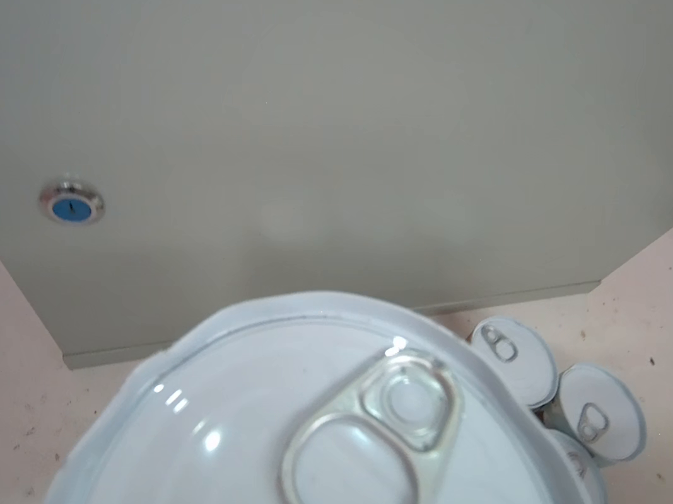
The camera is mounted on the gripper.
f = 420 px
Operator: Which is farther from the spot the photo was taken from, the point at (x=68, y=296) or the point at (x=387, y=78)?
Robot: The point at (x=68, y=296).
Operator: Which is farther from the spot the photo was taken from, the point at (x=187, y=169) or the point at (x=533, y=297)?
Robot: The point at (x=533, y=297).
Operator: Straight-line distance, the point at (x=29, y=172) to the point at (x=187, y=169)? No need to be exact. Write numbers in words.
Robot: Six centimetres.
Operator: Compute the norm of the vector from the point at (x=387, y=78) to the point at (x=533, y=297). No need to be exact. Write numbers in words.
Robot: Thirty-five centimetres.
